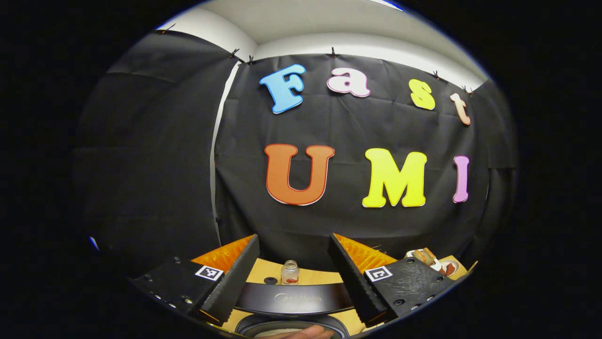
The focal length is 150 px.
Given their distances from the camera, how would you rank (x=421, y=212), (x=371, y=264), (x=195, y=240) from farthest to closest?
(x=195, y=240)
(x=421, y=212)
(x=371, y=264)

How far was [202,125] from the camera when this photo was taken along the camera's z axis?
2.127 feet

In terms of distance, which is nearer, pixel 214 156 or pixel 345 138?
pixel 345 138

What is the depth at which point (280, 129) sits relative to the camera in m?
0.688

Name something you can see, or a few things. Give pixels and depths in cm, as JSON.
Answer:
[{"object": "bottle", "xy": [290, 272], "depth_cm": 40.6}]

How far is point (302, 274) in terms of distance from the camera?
0.527 m

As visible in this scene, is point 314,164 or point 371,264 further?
point 314,164

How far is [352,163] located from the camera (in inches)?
23.65

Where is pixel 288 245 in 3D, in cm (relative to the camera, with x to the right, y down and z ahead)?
(-5.6, 40.8, 63.9)

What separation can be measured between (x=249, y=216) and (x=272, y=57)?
1.126 m

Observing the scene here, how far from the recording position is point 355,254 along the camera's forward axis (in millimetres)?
96

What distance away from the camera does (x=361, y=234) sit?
559mm

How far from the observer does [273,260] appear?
2.148 ft

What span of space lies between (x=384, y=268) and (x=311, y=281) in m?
0.615

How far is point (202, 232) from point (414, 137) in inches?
47.86

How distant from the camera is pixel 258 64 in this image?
0.742 m

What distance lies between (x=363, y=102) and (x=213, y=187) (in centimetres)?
93.1

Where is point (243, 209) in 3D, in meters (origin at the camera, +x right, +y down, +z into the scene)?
(-0.286, 0.222, 0.702)
